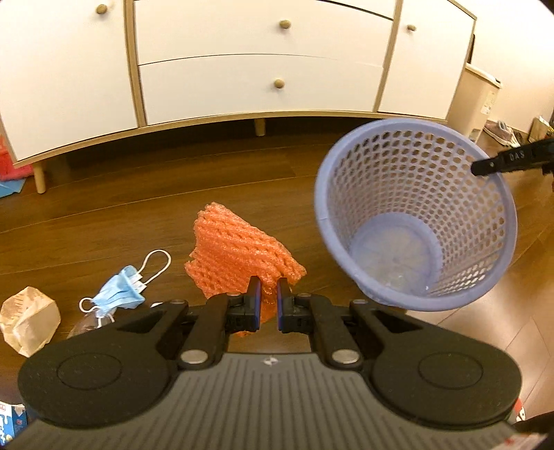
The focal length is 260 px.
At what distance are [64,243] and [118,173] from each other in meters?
0.239

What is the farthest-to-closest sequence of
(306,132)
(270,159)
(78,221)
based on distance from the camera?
1. (306,132)
2. (270,159)
3. (78,221)

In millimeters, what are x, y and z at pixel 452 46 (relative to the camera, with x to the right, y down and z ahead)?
(556, -523, 506)

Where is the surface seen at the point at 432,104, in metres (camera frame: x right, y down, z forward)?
(0.528, -0.367, 0.660)

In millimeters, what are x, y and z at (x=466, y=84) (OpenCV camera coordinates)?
(850, -574, 765)

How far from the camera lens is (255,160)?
636 millimetres

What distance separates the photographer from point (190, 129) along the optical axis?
749 mm

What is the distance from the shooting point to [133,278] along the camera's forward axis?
1.202 ft

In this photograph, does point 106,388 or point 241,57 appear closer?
point 106,388

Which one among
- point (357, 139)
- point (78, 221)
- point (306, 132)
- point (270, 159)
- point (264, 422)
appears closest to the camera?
point (264, 422)

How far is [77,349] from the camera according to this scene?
4.9 centimetres

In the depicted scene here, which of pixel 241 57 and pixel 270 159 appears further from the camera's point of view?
pixel 270 159

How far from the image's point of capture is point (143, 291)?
0.362m

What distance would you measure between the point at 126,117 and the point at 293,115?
0.391 m

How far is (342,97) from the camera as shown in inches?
23.09

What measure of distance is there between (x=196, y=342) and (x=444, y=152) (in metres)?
0.353

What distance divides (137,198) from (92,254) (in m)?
0.166

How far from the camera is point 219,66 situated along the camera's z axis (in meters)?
0.458

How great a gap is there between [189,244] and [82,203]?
32.0 cm

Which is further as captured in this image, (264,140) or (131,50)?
(264,140)

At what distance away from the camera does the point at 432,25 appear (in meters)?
0.454

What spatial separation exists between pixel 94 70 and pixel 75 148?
20.0 cm

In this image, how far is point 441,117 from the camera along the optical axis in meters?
0.707
